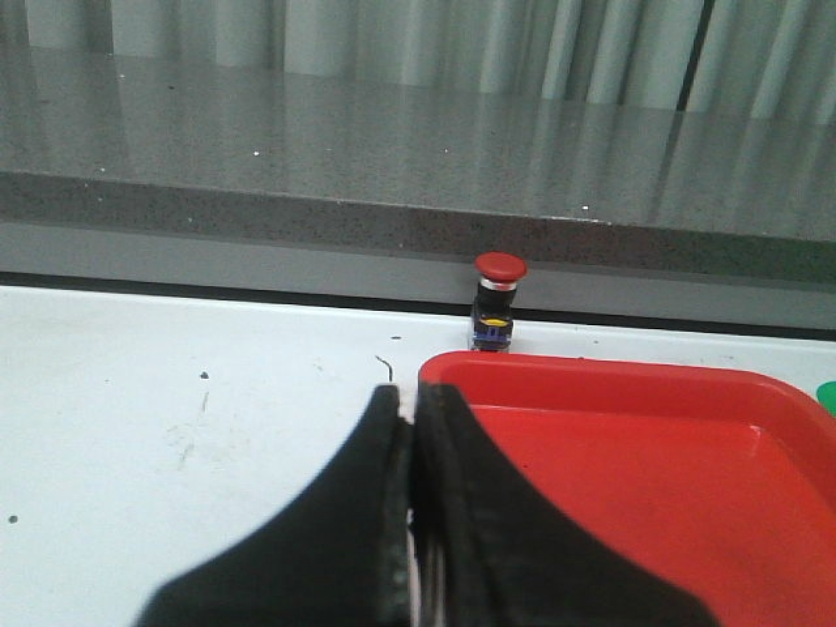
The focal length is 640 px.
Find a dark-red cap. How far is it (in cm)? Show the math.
Pixel: (498, 267)
Opposite edges: (477, 267), (525, 267)
Apparent span = 525 - 477 = 48 px
Physical span ≈ 3.6 cm
Distance = focal length × physical span / apparent span = 640 × 3.6 / 48 = 48.0 cm
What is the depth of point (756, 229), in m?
0.550
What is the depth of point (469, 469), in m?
0.087
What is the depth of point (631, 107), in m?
1.156
